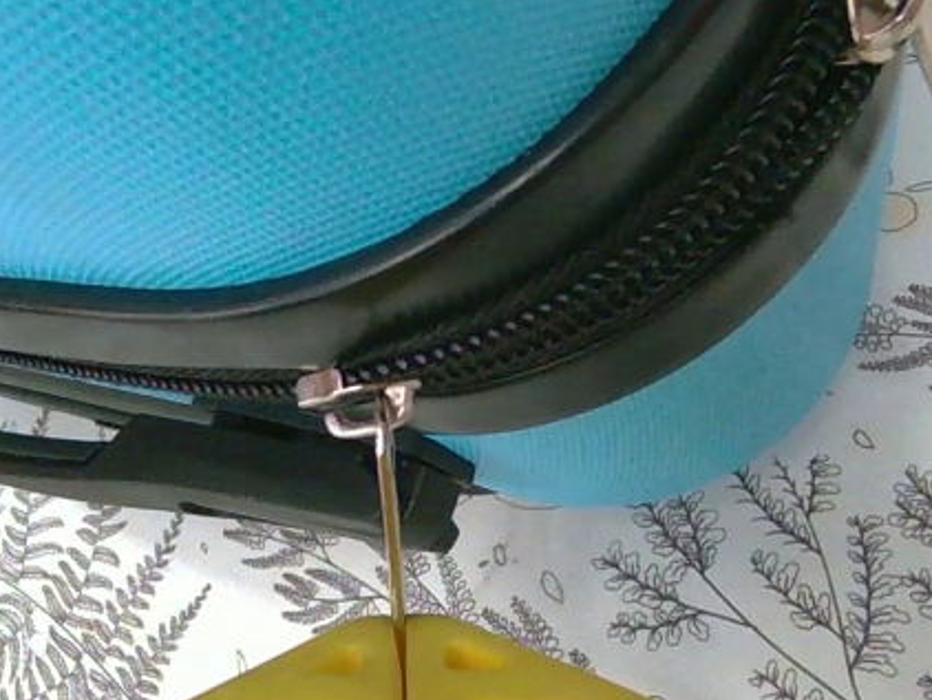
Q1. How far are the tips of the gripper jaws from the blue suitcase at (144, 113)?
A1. 62 millimeters

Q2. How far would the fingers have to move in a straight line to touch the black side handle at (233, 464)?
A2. 50 millimeters

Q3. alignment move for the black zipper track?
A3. right 34 millimeters, up 55 millimeters

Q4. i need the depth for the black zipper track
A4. 80 millimeters

